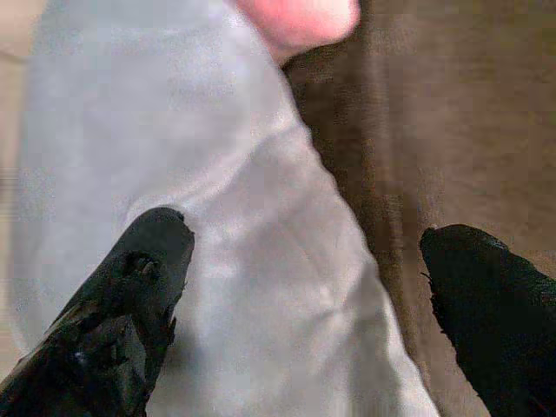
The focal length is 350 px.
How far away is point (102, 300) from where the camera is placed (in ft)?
0.201

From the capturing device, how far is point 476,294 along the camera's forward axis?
0.080m

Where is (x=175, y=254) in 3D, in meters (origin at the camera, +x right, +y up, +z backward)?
(-0.028, -0.013, -0.096)

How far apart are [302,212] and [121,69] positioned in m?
0.076

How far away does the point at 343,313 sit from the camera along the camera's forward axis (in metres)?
0.101

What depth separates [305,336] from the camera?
10.0cm

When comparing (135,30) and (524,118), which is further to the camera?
(524,118)

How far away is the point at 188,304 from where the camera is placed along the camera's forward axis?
0.088m

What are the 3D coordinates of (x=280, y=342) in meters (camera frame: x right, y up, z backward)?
(0.001, -0.038, -0.099)

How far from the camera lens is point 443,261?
9.4 centimetres

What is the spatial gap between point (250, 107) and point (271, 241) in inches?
1.67

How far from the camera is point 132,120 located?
113mm

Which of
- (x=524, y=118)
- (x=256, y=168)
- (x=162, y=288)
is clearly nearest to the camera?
(x=162, y=288)

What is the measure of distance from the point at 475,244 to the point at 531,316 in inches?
0.79

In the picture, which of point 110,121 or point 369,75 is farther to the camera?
point 369,75

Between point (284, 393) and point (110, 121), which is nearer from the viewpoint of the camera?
point (284, 393)

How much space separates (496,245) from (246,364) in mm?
66

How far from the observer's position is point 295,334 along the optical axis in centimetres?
10.0

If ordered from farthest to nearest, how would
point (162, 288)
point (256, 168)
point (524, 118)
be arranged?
point (524, 118)
point (256, 168)
point (162, 288)

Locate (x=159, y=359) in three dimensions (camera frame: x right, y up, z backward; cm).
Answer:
(-2.6, -3.3, -7.7)

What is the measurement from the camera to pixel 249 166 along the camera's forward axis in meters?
0.111

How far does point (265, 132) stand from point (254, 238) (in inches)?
1.35
